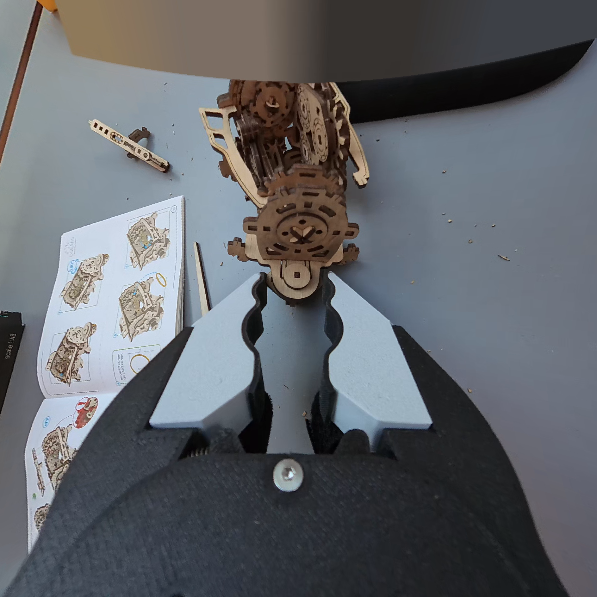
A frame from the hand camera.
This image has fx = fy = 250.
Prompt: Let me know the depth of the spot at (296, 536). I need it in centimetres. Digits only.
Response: 4.3

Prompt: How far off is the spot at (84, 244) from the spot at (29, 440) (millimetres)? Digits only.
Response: 167

